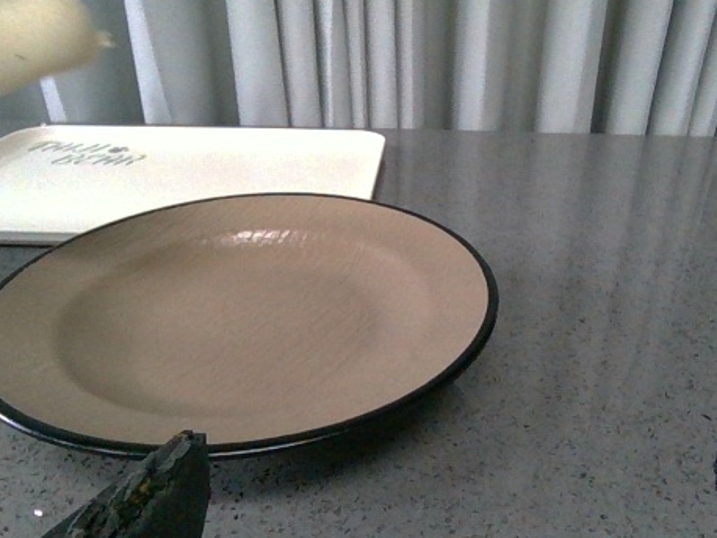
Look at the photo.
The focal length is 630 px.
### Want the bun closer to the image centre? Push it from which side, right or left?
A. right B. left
B.

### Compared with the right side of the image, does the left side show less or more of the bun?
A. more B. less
A.

